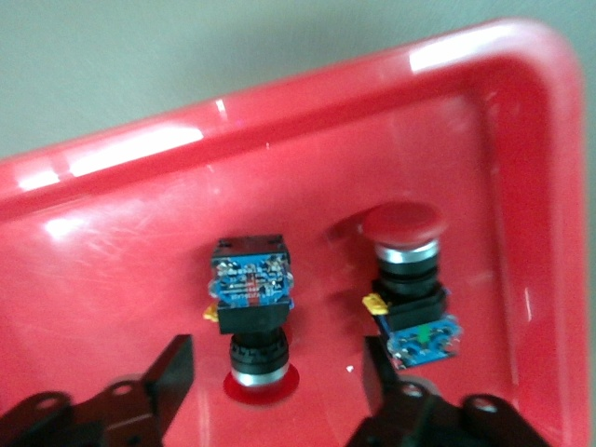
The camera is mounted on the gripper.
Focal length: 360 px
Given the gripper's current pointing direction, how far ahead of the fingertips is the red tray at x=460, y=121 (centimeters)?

around 2.1 centimeters

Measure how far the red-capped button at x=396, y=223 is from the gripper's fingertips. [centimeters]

around 8.3 centimeters

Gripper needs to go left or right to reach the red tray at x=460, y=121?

right

